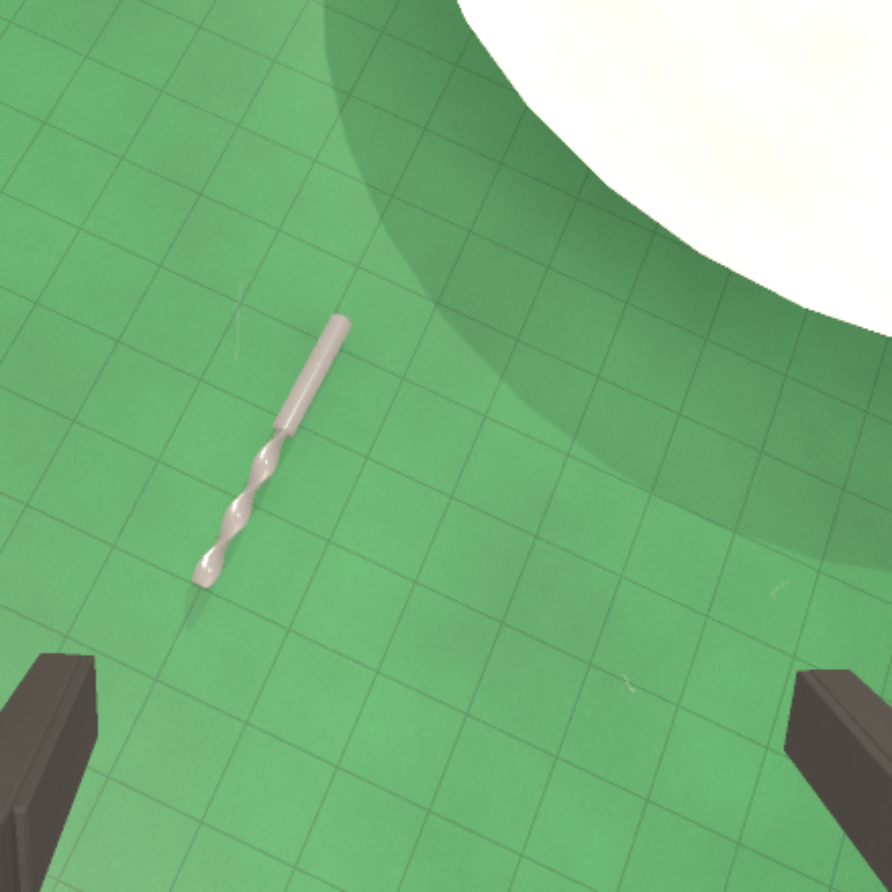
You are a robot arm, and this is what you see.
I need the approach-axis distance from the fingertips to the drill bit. 3.5 inches
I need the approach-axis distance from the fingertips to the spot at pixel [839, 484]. 3.9 inches
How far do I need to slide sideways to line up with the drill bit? Left by 1.0 inches
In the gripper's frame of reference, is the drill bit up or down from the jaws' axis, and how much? Up by 0.1 inches
